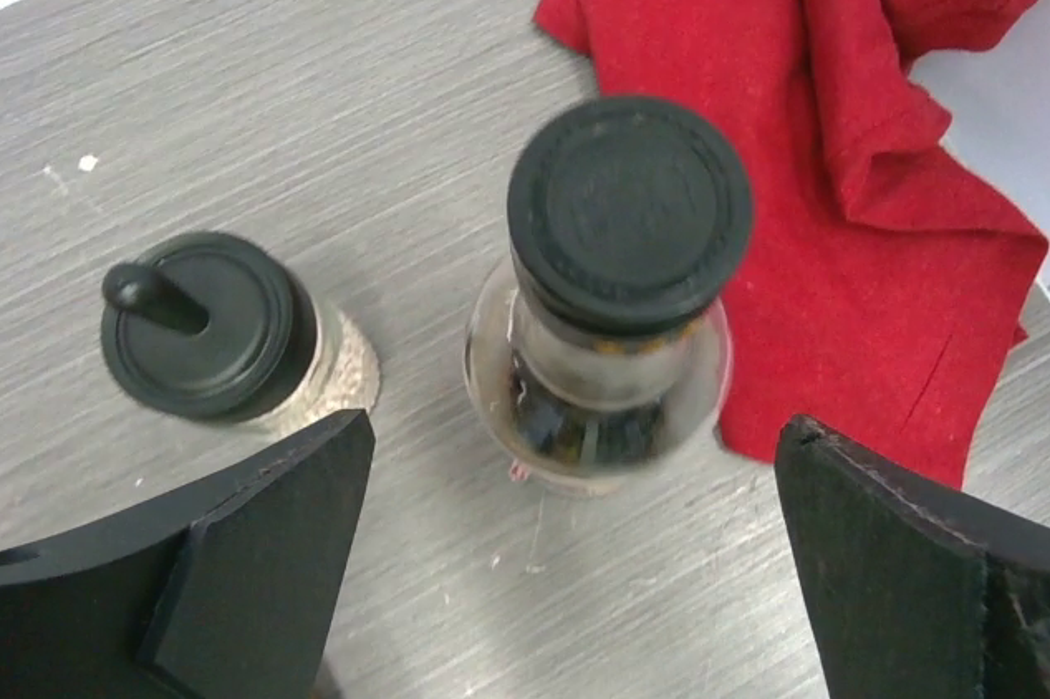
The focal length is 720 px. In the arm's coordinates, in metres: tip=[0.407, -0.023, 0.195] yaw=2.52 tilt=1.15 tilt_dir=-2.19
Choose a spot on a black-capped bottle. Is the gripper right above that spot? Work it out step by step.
Black-capped bottle: at (231, 351)
Where the gripper would land: (566, 437)
Error right in the picture ~ -0.106 m
Error up in the picture ~ 0.035 m
Picture right, in the arm's axes = (cos(yaw), sin(yaw)) = (cos(2.52), sin(2.52)) = (-0.813, 0.582)
Picture up, in the arm's axes = (-sin(yaw), cos(yaw)) = (-0.582, -0.813)
Move = error right * picture right + error up * picture up = -0.106 * (-0.813, 0.582) + 0.035 * (-0.582, -0.813) = (0.066, -0.090) m
New position = tip + move = (0.407, -0.023) + (0.066, -0.090) = (0.473, -0.113) m
Length of the move = sqrt(0.066**2 + (-0.090)**2) = 0.112 m
Lined up (within 0.02 m)? 0.112 >= 0.02, so no
